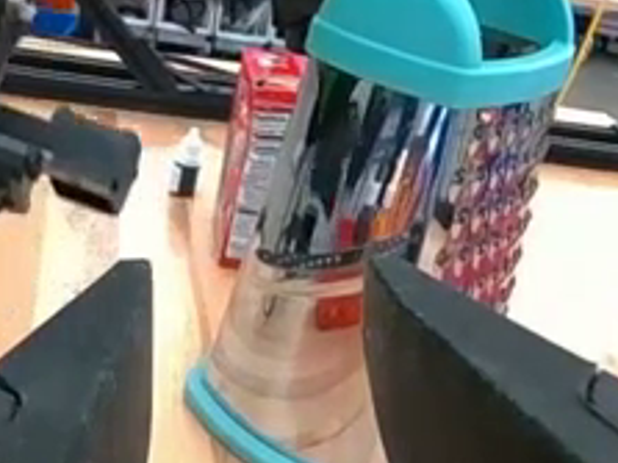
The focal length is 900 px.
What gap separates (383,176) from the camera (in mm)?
359

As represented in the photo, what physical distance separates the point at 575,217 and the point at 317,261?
436 millimetres

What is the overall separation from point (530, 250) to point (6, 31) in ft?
1.530

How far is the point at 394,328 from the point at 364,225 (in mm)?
273

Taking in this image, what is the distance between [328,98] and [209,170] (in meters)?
0.328

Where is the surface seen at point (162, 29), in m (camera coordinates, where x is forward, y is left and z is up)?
(2.299, 0.385, 0.531)

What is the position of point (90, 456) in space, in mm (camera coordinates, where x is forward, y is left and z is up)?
(66, 16, -16)

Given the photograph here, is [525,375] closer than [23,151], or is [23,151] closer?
[525,375]

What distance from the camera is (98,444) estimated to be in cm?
6.9

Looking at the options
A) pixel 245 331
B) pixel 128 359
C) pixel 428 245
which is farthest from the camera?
pixel 245 331

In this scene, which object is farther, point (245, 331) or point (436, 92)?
point (245, 331)

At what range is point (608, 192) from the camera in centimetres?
83.6

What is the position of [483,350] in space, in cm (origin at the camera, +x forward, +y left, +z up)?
(8.3, -1.5, -1.0)

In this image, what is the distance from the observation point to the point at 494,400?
3.01 inches

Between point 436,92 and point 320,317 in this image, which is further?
point 320,317

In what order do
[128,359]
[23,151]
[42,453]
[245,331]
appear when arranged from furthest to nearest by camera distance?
[245,331], [23,151], [128,359], [42,453]

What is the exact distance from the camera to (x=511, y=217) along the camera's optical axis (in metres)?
0.405

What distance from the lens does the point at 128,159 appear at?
0.315m

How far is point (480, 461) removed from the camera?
0.080 meters

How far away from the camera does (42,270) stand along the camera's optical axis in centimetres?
50.2

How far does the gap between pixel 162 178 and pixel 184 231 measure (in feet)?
0.252

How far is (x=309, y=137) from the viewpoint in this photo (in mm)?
374
